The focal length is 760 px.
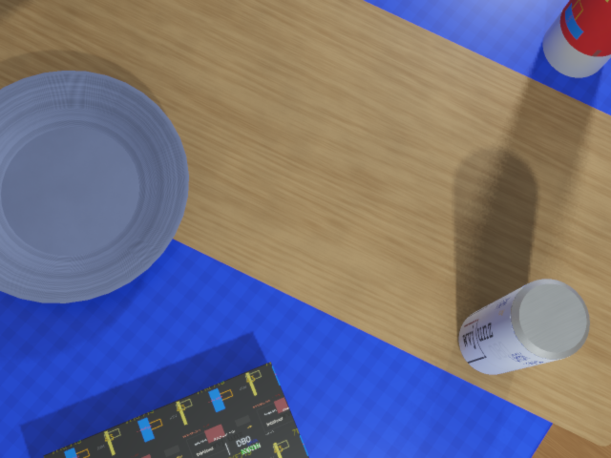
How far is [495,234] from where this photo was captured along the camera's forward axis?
0.649 meters

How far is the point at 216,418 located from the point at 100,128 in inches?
10.26

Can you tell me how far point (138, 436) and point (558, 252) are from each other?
37.3 centimetres

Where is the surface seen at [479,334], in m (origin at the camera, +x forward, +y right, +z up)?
(0.562, 0.128, -0.078)

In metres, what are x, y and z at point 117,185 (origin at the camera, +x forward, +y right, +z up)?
(0.629, -0.155, 0.036)

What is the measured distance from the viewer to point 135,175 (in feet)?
2.077

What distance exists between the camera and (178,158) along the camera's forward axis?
24.44 inches

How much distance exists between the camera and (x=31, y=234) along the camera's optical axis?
61.3 centimetres

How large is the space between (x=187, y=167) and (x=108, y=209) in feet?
0.243

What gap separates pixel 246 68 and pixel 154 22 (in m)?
0.092

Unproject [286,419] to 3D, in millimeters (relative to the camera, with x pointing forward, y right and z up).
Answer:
(558, -14, -139)

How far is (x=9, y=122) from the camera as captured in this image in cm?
62.7

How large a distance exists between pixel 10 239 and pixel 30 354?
92mm

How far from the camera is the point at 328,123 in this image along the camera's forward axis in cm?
66.3

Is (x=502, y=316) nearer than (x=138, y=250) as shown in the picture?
Yes

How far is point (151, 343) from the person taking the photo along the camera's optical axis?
23.73 inches

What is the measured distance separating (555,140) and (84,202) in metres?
0.409

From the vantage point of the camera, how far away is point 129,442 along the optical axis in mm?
546

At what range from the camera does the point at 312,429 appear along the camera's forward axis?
59.5cm
